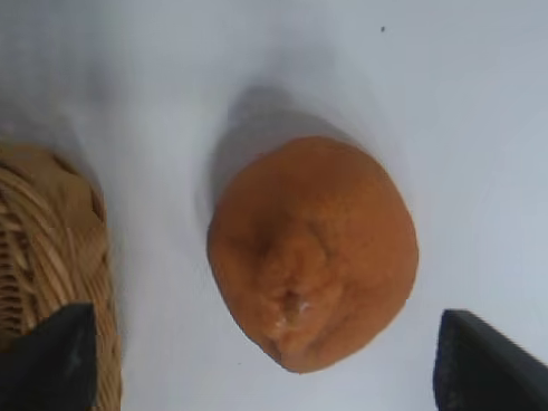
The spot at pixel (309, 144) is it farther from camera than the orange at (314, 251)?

yes

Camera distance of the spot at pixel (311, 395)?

About 0.270 m.

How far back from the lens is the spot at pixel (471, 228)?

0.244 m from the camera.

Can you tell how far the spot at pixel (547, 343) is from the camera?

Around 0.253 m.

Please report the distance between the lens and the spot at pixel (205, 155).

0.247 m from the camera.

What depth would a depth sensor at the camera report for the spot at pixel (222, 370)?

0.271 m, roughly.

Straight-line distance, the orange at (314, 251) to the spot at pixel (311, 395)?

Just about 0.109 m.

